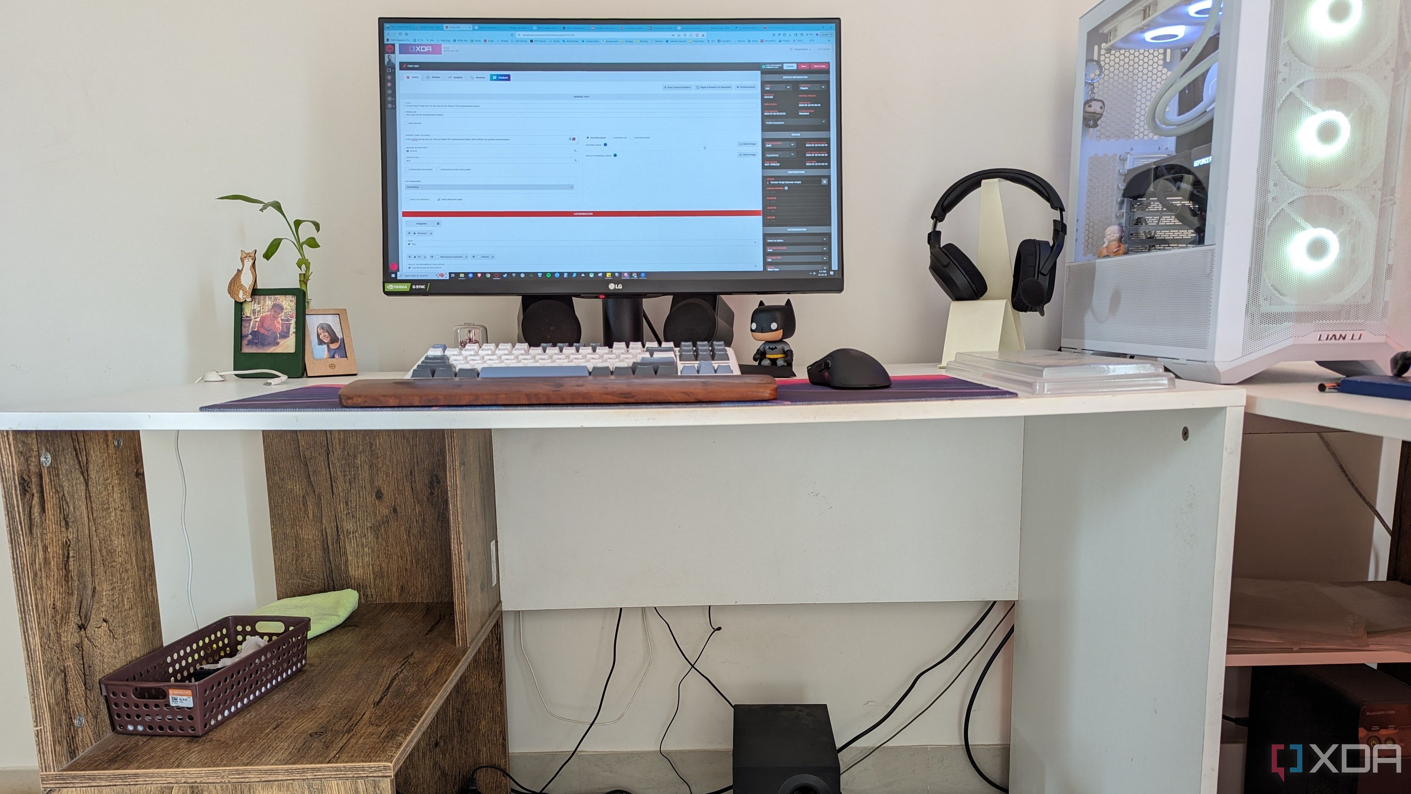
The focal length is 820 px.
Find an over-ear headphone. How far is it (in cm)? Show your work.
Location: (1025, 257)
Edge pixels: (931, 221), (1057, 270)
Size in the image = √((1057 − 931)² + (270 − 221)²) = 135 px
Actual size ≈ 18.8 cm
Distance = focal length × actual size ÷ size in the image = 820 × 18.8 ÷ 135 = 114.2 cm
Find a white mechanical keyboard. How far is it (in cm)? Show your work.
Location: (576, 359)
Edge pixels: (407, 373), (734, 359)
Size in the image = √((734 − 407)² + (373 − 359)²) = 327 px
Actual size ≈ 36.4 cm
Distance = focal length × actual size ÷ size in the image = 820 × 36.4 ÷ 327 = 91.3 cm
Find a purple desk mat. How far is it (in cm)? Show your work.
Location: (787, 397)
Edge pixels: (201, 409), (1008, 392)
Size in the image = √((1008 − 201)² + (409 − 392)²) = 807 px
Actual size ≈ 85.8 cm
Distance = focal length × actual size ÷ size in the image = 820 × 85.8 ÷ 807 = 87.2 cm
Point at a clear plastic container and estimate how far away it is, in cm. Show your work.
Location: (1059, 373)
Edge pixels: (946, 367), (1174, 379)
Size in the image = √((1174 − 946)² + (379 − 367)²) = 228 px
Actual size ≈ 23.8 cm
Distance = focal length × actual size ÷ size in the image = 820 × 23.8 ÷ 228 = 85.6 cm
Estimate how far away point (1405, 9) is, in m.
0.858
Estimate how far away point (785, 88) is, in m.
1.068
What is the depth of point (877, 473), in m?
1.311
